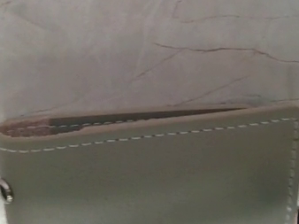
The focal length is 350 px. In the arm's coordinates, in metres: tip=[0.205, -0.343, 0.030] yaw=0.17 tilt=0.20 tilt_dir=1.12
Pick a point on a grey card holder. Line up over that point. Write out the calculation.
Grey card holder: at (149, 200)
Spot straight below the gripper: (128, 207)
Offset right in the image ≈ 0.005 m
Offset up in the image ≈ 0.001 m
Image right, in the arm's axes = (cos(yaw), sin(yaw)) = (cos(0.17), sin(0.17)) = (0.986, 0.169)
Image up, in the arm's axes = (-sin(yaw), cos(yaw)) = (-0.169, 0.986)
Move = offset right × image right + offset up × image up = 0.005 × (0.986, 0.169) + 0.001 × (-0.169, 0.986) = (0.005, 0.002) m
Target = tip + move = (0.205, -0.343) + (0.005, 0.002) = (0.210, -0.341) m
Distance to move = √(0.005² + 0.002²) = 0.005 m
Lined up already (within 0.02 m)? 0.005 < 0.02, so yes
